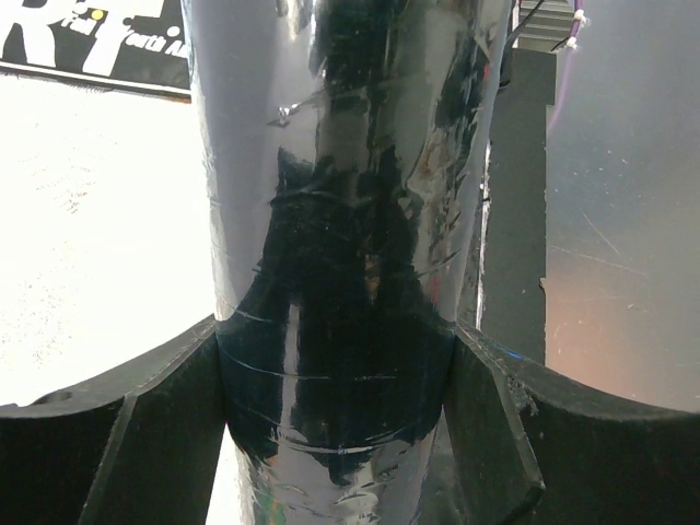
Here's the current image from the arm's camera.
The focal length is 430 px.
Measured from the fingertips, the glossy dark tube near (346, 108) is 9.2 cm away.
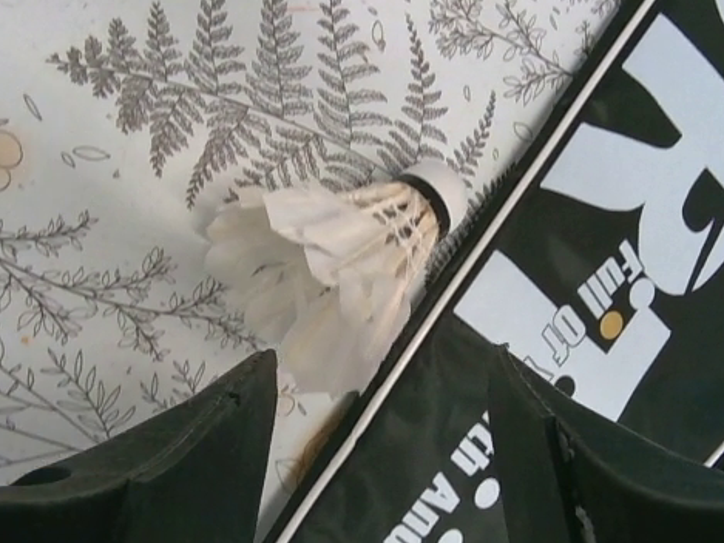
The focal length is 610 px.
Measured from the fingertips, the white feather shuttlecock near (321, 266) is 2.8 cm away.
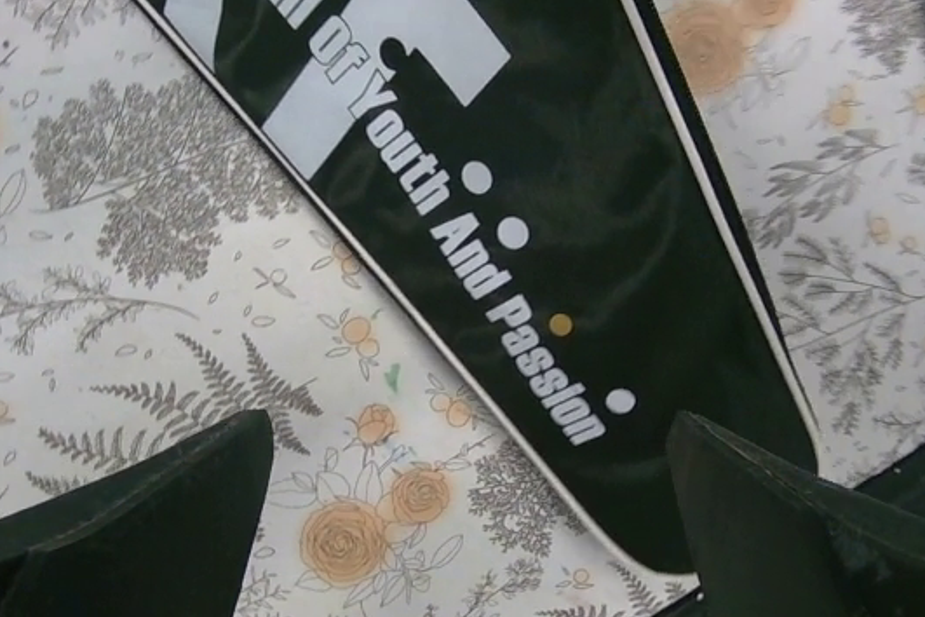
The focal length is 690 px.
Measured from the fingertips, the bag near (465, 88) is 14.4 cm away.
